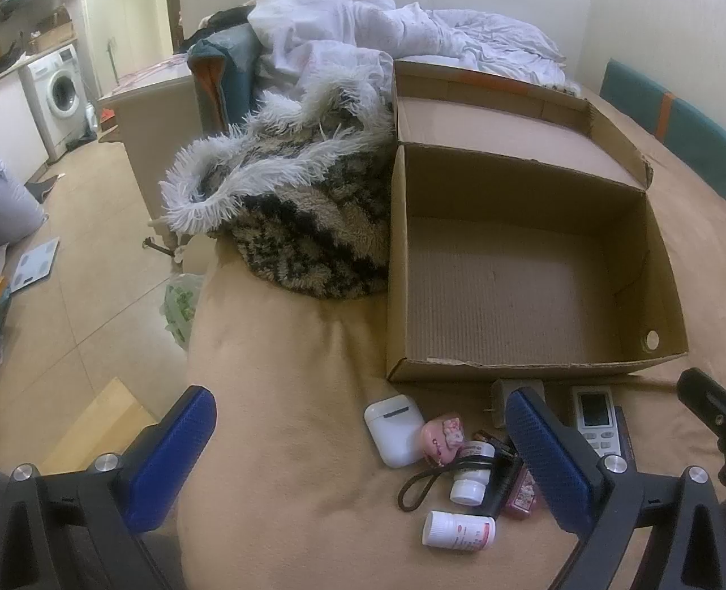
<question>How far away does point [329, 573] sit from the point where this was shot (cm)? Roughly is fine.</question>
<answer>about 18 centimetres</answer>
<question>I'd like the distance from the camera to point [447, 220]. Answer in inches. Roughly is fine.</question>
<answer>about 14 inches</answer>
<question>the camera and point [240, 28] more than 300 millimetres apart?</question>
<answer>yes</answer>
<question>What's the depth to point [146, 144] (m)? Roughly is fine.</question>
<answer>about 0.72 metres</answer>
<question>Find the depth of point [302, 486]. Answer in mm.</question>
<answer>about 226 millimetres</answer>
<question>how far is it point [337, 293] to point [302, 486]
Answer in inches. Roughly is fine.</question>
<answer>about 7 inches</answer>
